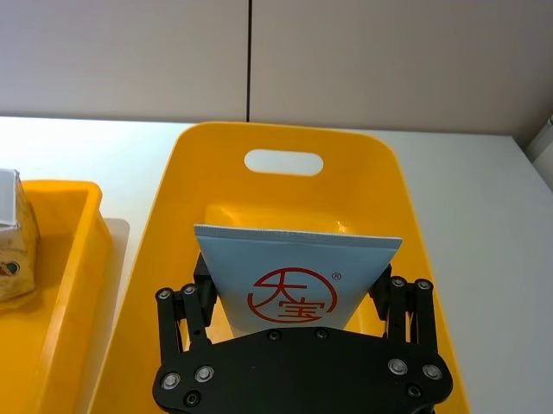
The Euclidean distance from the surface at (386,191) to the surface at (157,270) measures 22.0 cm.
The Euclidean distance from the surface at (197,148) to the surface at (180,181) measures 3.9 cm.
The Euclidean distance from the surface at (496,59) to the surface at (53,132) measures 59.2 cm.
